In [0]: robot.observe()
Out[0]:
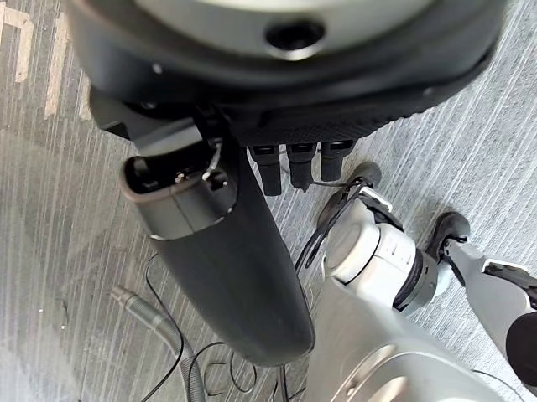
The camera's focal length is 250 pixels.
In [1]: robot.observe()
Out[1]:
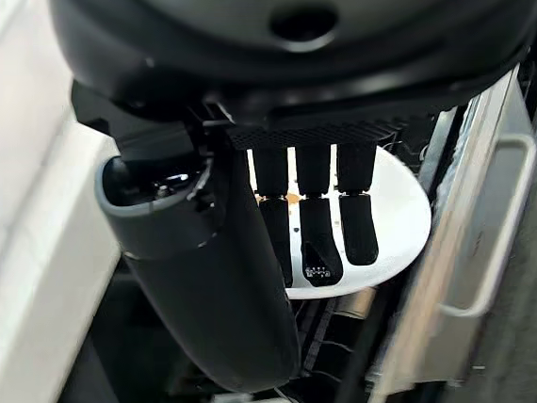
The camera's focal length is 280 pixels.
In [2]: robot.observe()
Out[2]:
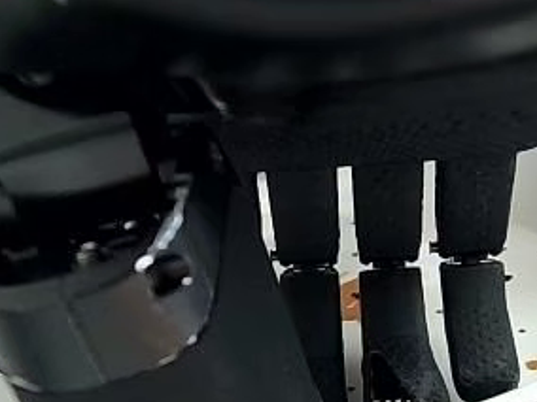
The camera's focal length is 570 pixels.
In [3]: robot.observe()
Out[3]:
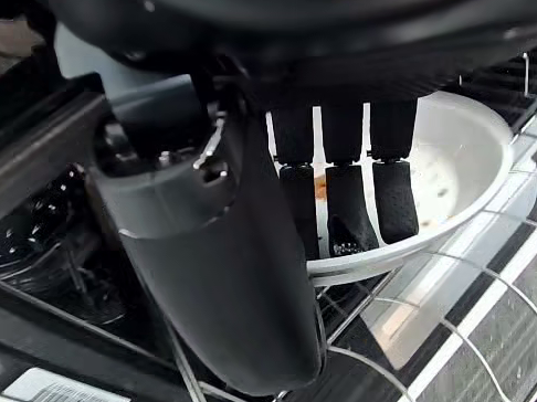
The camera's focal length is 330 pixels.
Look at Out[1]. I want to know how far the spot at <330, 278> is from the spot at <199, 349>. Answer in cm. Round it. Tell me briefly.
About 7 centimetres apart.
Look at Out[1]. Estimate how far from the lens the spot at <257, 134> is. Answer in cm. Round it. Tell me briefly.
It's roughly 8 centimetres from the lens.
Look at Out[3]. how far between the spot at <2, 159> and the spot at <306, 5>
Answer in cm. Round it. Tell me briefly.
Approximately 13 centimetres.
